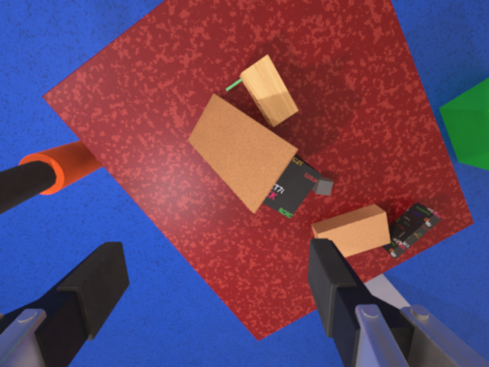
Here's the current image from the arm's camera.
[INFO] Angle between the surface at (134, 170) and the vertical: 90°
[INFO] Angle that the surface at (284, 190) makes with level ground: 0°
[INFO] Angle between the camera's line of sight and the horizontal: 71°
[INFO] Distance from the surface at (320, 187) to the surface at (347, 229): 12.1 centimetres
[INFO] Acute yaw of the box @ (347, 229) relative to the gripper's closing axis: 17°
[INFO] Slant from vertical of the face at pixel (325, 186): 90°
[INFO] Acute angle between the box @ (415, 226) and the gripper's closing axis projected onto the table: 48°
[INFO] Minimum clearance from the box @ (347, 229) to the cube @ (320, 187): 7.6 centimetres
